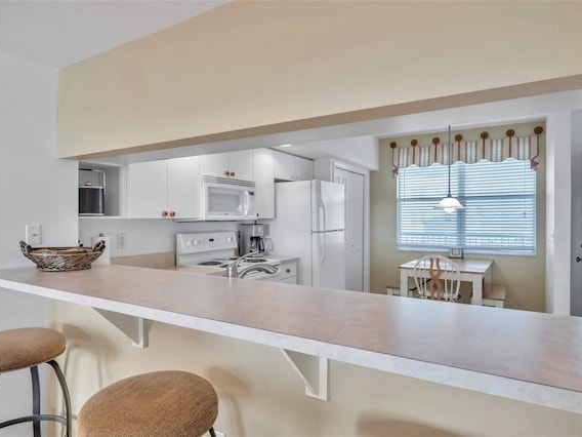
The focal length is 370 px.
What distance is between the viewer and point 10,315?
1823 millimetres

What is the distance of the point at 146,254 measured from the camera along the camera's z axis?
115 inches

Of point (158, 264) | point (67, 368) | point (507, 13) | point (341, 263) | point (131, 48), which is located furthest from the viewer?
point (341, 263)

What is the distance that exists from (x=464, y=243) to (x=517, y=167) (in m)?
1.16

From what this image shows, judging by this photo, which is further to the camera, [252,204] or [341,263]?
[341,263]

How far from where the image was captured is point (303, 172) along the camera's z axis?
14.3ft

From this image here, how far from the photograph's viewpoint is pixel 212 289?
1.32 metres

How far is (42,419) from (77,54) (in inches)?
67.0

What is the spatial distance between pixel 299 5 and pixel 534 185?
15.0ft

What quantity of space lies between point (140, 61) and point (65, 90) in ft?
2.13

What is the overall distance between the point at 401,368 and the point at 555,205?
3.45 meters

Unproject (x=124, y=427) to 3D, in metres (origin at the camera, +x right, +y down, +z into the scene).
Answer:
(-0.43, 0.54, 0.95)

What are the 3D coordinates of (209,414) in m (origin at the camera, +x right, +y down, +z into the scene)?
(-0.23, 0.56, 1.06)

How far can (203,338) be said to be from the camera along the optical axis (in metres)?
1.54

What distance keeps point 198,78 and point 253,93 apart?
0.29m

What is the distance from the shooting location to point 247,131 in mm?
1328

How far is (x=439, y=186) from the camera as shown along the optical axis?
16.9 ft

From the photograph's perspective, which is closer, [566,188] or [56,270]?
[56,270]

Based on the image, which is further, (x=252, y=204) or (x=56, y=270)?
(x=252, y=204)

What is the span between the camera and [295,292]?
1.28 meters

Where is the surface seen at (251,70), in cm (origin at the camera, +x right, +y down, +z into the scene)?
(-14, -51, 127)

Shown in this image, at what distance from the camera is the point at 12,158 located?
5.88 ft

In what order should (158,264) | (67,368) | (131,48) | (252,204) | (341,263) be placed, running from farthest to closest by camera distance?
(341,263) → (252,204) → (158,264) → (67,368) → (131,48)
